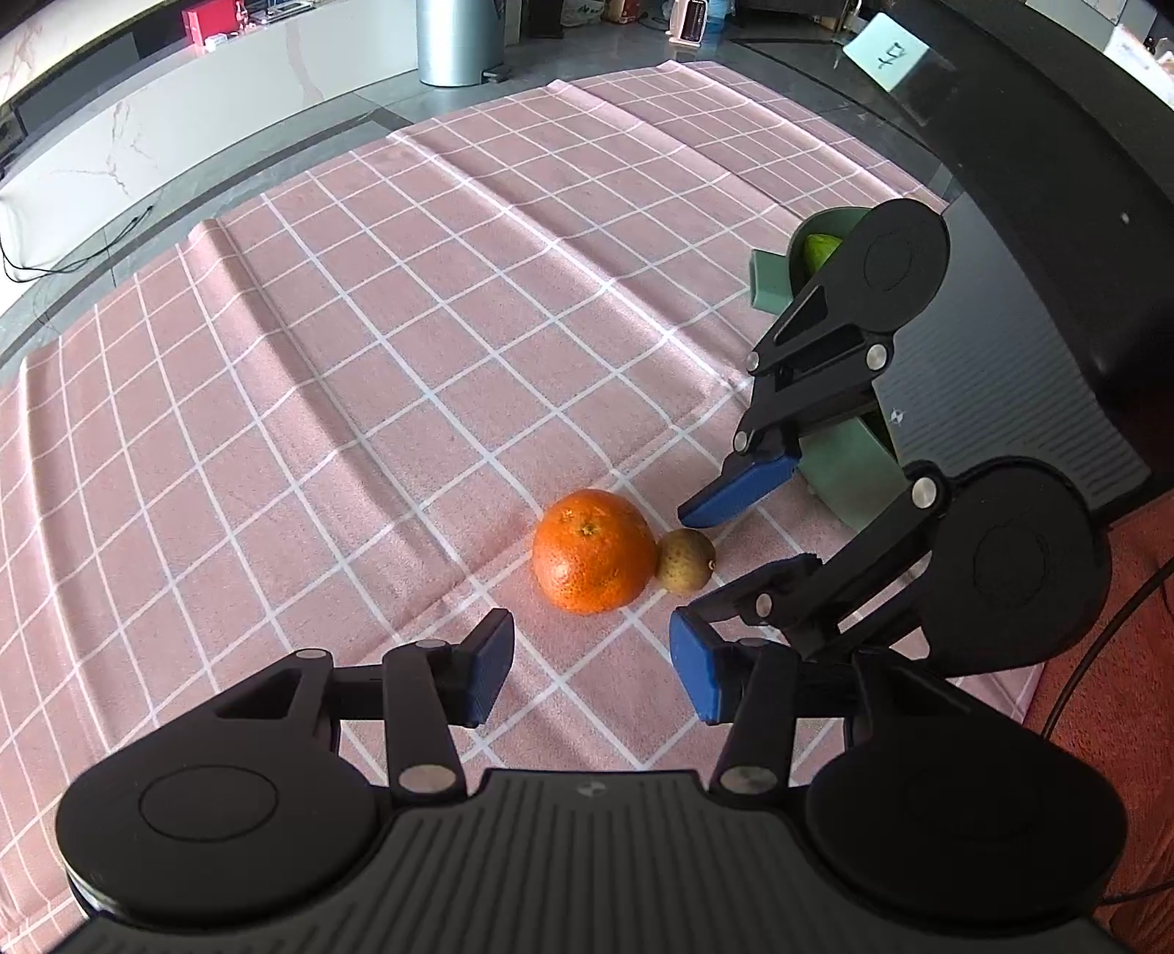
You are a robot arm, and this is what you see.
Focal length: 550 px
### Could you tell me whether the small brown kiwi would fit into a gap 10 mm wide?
No.

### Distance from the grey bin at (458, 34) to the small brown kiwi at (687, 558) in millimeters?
Approximately 1527 mm.

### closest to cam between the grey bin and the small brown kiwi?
The small brown kiwi.

